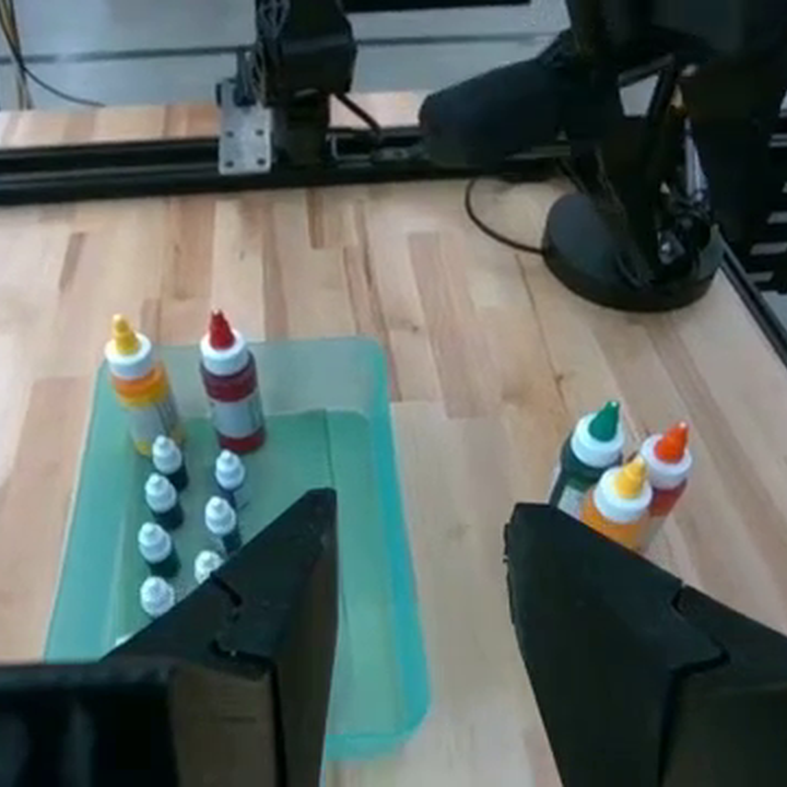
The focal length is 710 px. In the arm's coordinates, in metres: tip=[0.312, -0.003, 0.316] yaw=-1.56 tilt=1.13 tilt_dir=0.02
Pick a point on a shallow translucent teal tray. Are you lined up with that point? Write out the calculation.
Shallow translucent teal tray: at (361, 473)
Spot straight below the gripper: below the picture
Error right in the picture ≈ -0.018 m
Error up in the picture ≈ 0.245 m
Picture right, in the arm's axes = (cos(yaw), sin(yaw)) = (cos(-1.56), sin(-1.56)) = (0.011, -1.000)
Picture up, in the arm's axes = (-sin(yaw), cos(yaw)) = (1.000, 0.011)
Move = error right * picture right + error up * picture up = -0.018 * (0.011, -1.000) + 0.245 * (1.000, 0.011) = (0.245, 0.021) m
New position = tip + move = (0.312, -0.003) + (0.245, 0.021) = (0.557, 0.018) m
Length of the move = sqrt(0.245^2 + 0.021^2) = 0.246 m
Lined up (within 0.02 m)? 0.246 >= 0.02, so no
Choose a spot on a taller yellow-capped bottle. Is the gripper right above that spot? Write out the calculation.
Taller yellow-capped bottle: at (132, 383)
Spot straight below the gripper: below the picture
Error right in the picture ≈ -0.157 m
Error up in the picture ≈ 0.249 m
Picture right, in the arm's axes = (cos(yaw), sin(yaw)) = (cos(-1.56), sin(-1.56)) = (0.011, -1.000)
Picture up, in the arm's axes = (-sin(yaw), cos(yaw)) = (1.000, 0.011)
Move = error right * picture right + error up * picture up = -0.157 * (0.011, -1.000) + 0.249 * (1.000, 0.011) = (0.247, 0.160) m
New position = tip + move = (0.312, -0.003) + (0.247, 0.160) = (0.559, 0.157) m
Length of the move = sqrt(0.247^2 + 0.160^2) = 0.294 m
Lined up (within 0.02 m)? 0.294 >= 0.02, so no
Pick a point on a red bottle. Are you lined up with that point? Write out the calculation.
Red bottle: at (230, 383)
Spot straight below the gripper: below the picture
Error right in the picture ≈ -0.099 m
Error up in the picture ≈ 0.255 m
Picture right, in the arm's axes = (cos(yaw), sin(yaw)) = (cos(-1.56), sin(-1.56)) = (0.011, -1.000)
Picture up, in the arm's axes = (-sin(yaw), cos(yaw)) = (1.000, 0.011)
Move = error right * picture right + error up * picture up = -0.099 * (0.011, -1.000) + 0.255 * (1.000, 0.011) = (0.254, 0.102) m
New position = tip + move = (0.312, -0.003) + (0.254, 0.102) = (0.566, 0.099) m
Length of the move = sqrt(0.254^2 + 0.102^2) = 0.274 m
Lined up (within 0.02 m)? 0.274 >= 0.02, so no
